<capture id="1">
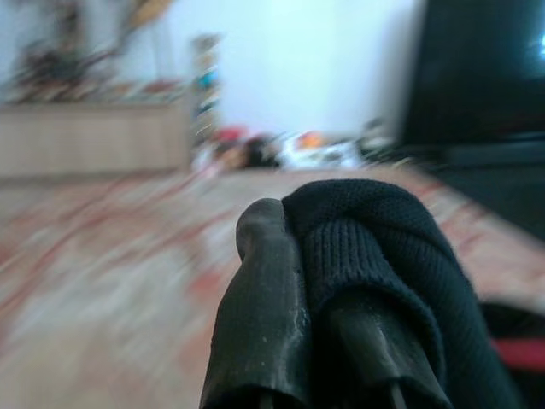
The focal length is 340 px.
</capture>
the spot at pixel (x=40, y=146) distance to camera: 31.5 inches
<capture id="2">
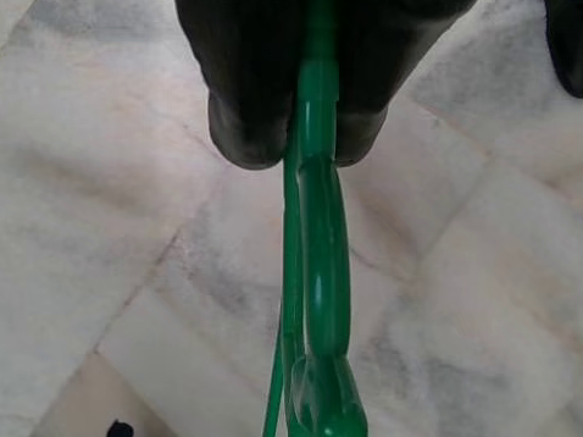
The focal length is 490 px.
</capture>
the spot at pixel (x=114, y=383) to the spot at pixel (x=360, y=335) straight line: 12.8 inches
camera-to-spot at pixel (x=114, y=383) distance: 24.5 inches
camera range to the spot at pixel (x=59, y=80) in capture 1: 31.8 inches
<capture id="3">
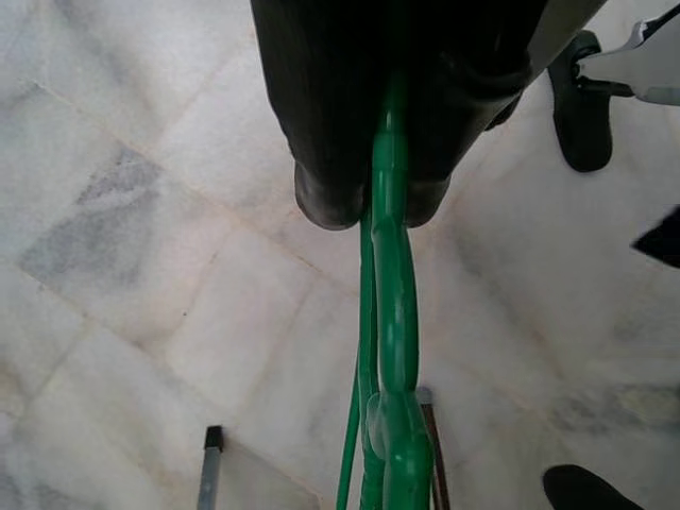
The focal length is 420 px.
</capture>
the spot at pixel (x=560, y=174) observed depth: 23.3 inches
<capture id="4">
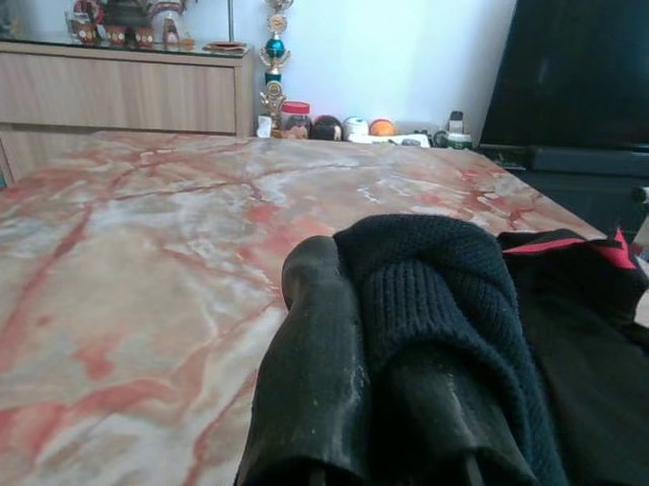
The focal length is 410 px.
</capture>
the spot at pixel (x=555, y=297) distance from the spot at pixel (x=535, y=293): 0.6 inches
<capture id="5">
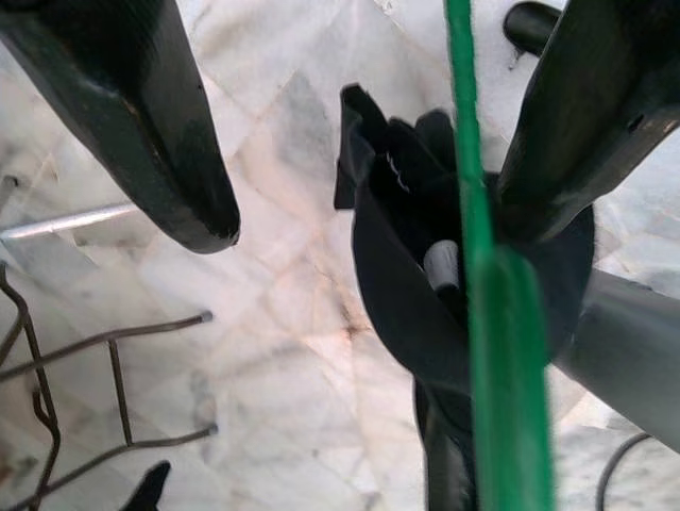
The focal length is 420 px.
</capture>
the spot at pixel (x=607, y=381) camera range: 10.8 inches
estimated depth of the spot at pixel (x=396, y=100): 30.2 inches
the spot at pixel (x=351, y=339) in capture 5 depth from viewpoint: 39.4 inches
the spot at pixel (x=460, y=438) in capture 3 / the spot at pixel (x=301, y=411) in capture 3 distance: 9.3 inches
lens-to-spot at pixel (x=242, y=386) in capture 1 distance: 2.5 inches
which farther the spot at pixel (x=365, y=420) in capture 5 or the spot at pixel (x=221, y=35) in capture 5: the spot at pixel (x=365, y=420) in capture 5
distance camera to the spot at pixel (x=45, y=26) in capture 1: 36.6 inches
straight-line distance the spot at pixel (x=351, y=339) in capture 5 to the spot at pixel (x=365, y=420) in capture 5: 9.8 inches
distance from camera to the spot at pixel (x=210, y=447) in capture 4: 9.0 inches
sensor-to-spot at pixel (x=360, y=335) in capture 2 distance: 25.3 inches
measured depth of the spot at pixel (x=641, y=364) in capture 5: 9.9 inches
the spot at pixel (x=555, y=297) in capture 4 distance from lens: 13.0 inches
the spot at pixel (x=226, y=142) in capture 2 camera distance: 3.3 inches
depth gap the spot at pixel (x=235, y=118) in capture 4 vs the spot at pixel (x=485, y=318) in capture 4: 34.2 inches
